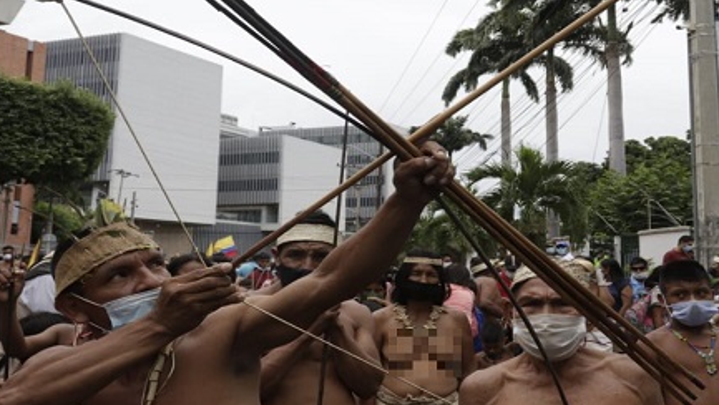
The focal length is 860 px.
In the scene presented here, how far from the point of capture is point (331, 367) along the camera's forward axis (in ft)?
13.9

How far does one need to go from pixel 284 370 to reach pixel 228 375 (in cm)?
160

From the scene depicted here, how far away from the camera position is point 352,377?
4.21m

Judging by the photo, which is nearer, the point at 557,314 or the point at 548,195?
the point at 557,314

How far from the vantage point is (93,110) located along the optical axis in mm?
32550

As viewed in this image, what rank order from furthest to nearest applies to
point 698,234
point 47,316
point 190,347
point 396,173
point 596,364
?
1. point 698,234
2. point 47,316
3. point 596,364
4. point 190,347
5. point 396,173

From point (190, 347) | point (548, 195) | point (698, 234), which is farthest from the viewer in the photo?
point (548, 195)

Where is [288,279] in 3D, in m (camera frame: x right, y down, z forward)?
(-0.35, 0.39, 4.41)

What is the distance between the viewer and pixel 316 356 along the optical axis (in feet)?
13.9

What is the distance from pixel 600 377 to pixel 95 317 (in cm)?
182

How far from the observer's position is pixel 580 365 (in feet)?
10.9

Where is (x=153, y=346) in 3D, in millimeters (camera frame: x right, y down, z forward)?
(-516, 361, 2256)

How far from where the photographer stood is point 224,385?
2.49 metres

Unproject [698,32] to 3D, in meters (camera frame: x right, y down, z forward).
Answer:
(4.60, -2.31, 11.26)

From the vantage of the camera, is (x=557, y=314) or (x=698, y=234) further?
(x=698, y=234)

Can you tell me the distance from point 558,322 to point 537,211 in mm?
17632

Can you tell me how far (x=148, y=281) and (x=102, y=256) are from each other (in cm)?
15

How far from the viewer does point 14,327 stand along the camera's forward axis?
3.95 m

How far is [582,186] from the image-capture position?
20764mm

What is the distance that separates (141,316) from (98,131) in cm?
3169

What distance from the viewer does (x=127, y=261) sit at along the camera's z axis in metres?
2.62

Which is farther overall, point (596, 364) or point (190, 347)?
point (596, 364)

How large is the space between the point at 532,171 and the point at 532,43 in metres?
8.54
